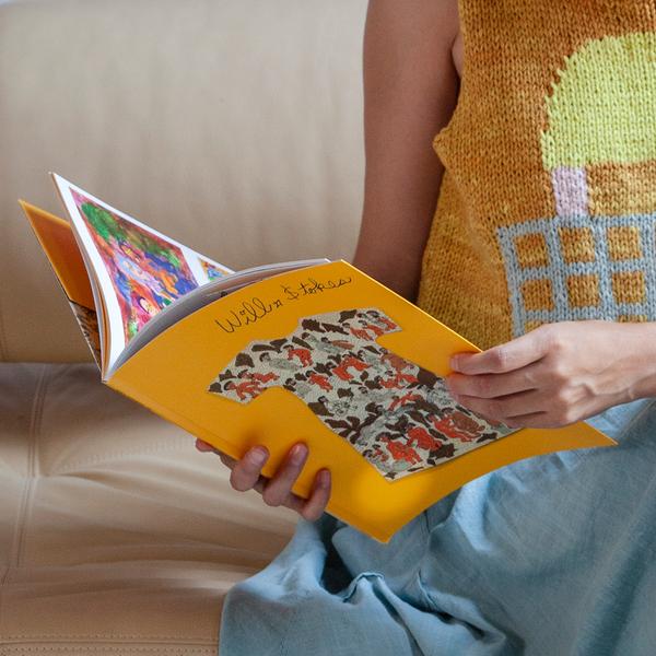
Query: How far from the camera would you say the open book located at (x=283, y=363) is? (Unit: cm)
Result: Approximately 99.3 centimetres.
